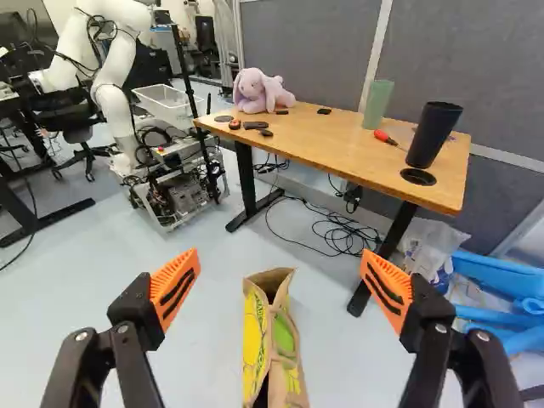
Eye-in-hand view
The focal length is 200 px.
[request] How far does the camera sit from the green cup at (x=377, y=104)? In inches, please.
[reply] Somewhere near 30.9 inches.
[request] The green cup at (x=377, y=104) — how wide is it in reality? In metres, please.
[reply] About 0.082 metres, judging by the image.
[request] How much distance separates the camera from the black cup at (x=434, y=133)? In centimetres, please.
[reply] Close to 53.4 centimetres.
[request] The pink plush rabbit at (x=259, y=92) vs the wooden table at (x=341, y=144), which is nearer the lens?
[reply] Closer: the wooden table
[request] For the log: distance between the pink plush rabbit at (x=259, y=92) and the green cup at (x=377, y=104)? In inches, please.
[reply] About 20.6 inches apart.
